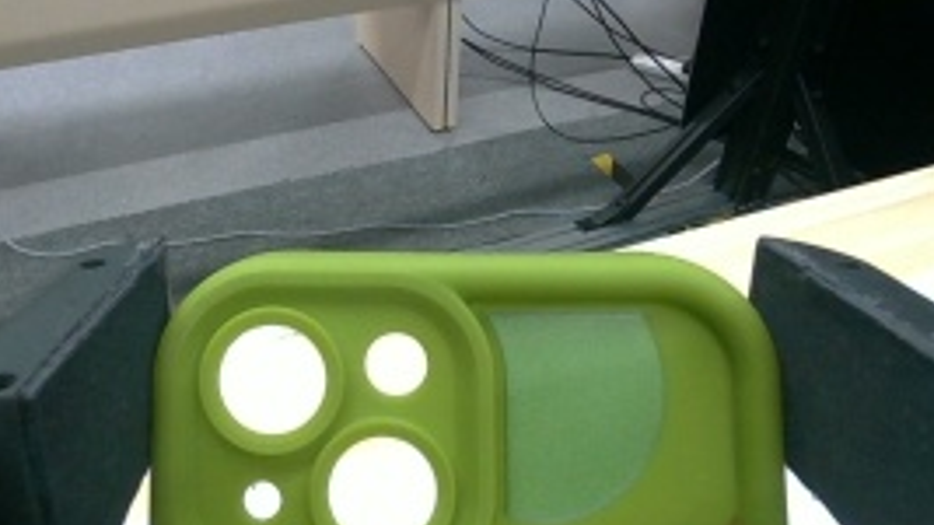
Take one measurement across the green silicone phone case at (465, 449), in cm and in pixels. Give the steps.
Actual size ~ 7.2 cm
Edge pixels: (155, 449), (778, 449)
Size in the image = 778 - 155 = 623 px
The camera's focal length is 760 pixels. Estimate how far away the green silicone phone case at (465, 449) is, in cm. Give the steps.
Depth = focal length * actual size / size in the image = 760 * 7.2 / 623 = 8.8 cm
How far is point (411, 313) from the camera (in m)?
0.089
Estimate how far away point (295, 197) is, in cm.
160.2
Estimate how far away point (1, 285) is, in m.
1.406
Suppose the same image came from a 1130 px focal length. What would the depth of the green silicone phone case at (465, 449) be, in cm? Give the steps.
Depth = focal length * actual size / size in the image = 1130 * 7.2 / 623 = 13.1 cm
